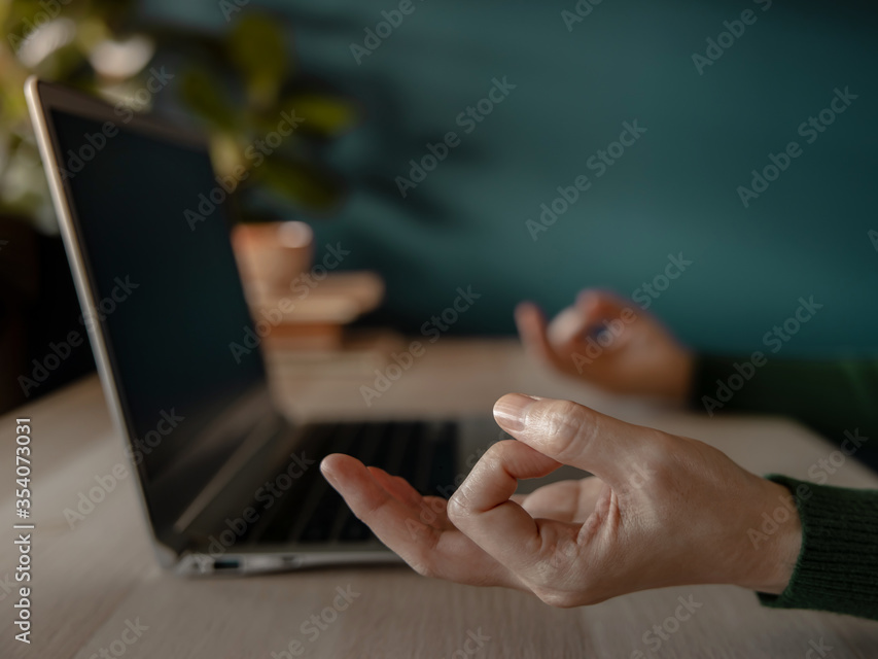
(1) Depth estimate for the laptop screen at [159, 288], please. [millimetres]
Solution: About 356 mm
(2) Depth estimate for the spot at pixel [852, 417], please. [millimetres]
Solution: About 530 mm
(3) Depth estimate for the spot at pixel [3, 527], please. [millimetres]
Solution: About 323 mm
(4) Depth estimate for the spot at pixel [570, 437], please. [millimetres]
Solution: About 244 mm
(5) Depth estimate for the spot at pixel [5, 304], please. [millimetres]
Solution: About 436 mm
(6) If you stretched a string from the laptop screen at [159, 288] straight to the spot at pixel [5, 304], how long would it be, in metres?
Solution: About 0.141 m
